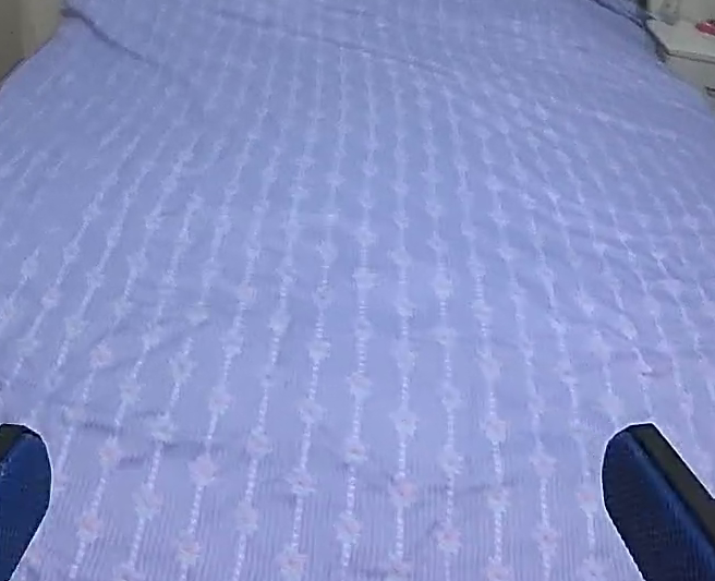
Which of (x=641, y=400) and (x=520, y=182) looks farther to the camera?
(x=520, y=182)

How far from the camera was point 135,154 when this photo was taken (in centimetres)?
111.5

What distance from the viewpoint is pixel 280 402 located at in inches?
29.87

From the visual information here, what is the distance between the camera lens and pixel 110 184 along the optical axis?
41.06 inches

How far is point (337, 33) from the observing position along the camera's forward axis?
1.536 metres

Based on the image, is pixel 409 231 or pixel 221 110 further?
pixel 221 110

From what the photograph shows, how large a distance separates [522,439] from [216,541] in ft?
1.193

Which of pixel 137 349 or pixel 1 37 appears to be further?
pixel 1 37

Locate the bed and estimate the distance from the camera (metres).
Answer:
[356,285], 0.913 metres

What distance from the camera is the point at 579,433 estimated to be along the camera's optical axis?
0.764m

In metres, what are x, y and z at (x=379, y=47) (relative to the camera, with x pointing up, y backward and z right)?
(0.575, -1.504, 0.056)

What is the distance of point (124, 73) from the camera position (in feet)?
4.452

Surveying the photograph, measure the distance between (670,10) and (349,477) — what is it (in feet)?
7.990

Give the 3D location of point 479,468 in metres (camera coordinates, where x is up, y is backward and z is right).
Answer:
(-0.199, -0.718, 0.136)

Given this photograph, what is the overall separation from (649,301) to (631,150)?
478 mm

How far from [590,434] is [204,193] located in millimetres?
686

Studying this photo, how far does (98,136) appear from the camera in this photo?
3.783ft

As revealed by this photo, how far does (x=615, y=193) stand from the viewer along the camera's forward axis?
116.0cm
